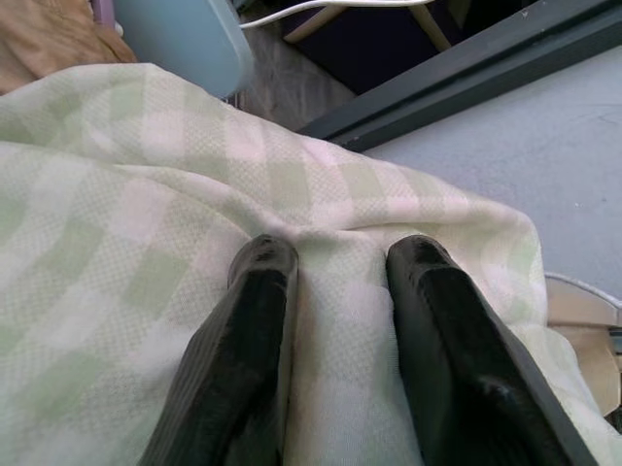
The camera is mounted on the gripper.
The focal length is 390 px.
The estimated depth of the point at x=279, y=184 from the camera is 10.9 centimeters.
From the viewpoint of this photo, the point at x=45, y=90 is 12.3 centimeters away.
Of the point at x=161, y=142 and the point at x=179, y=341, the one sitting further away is the point at x=161, y=142.
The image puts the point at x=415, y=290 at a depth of 7.3 centimeters.
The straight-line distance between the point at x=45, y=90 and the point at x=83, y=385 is 9.7 centimeters.
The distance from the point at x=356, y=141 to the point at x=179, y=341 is 66.7 centimeters.
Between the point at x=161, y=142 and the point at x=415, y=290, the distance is 7.8 centimeters.
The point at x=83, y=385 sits 7.4 centimeters from the camera.
